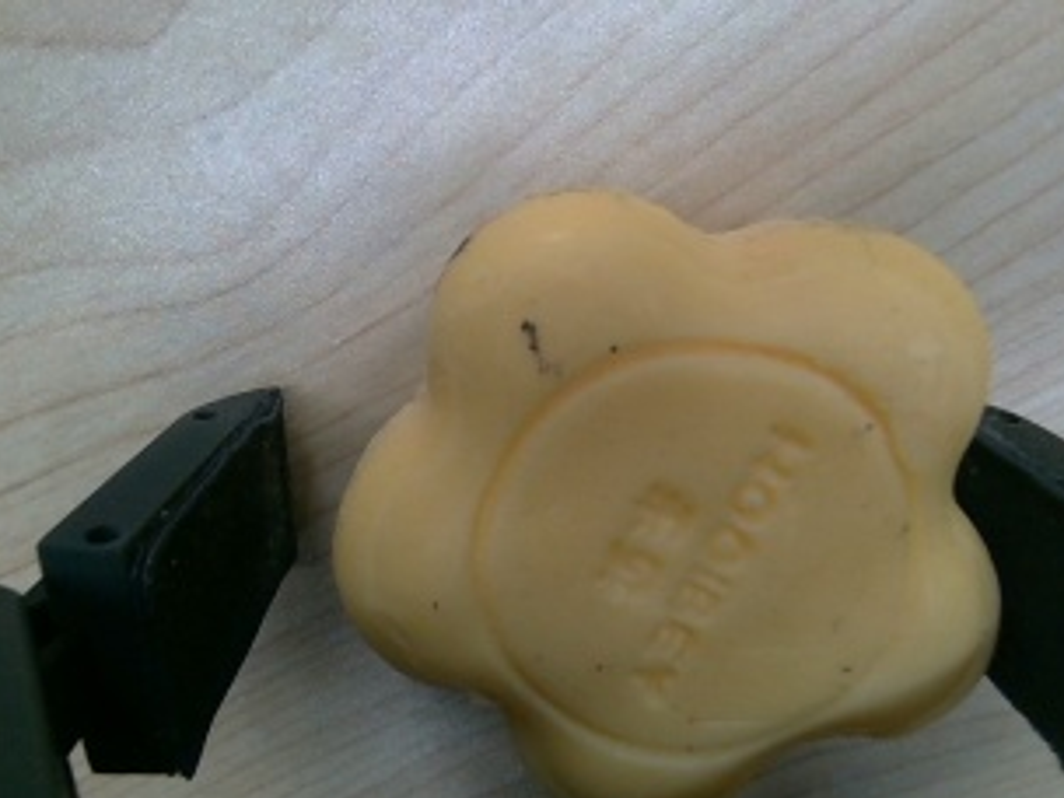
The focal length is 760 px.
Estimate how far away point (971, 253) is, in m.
0.092
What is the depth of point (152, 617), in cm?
6.0
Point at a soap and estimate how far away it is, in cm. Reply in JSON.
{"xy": [663, 551], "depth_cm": 5.9}
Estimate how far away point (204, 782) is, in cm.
11.3
